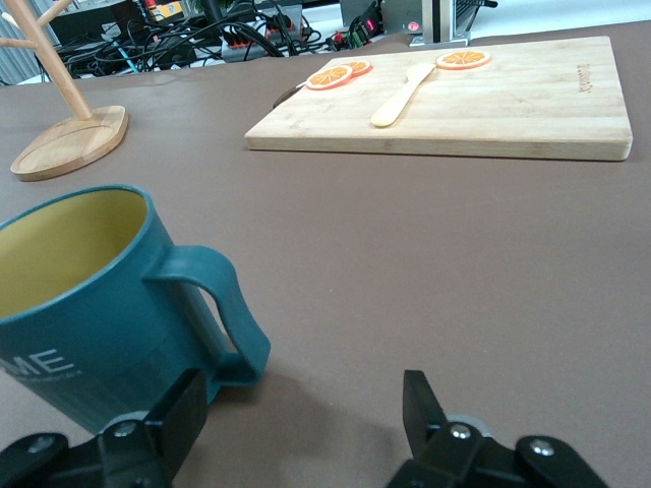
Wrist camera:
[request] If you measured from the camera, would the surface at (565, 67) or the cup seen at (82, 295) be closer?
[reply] The cup seen at (82, 295).
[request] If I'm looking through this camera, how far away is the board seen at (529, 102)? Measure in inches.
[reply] 13.3 inches.
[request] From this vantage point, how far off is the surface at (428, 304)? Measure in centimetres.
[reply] 21.4 centimetres.
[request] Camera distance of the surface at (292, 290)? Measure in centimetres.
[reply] 24.3 centimetres.
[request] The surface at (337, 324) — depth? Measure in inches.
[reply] 8.5 inches.
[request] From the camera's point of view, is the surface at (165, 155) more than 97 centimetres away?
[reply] No.
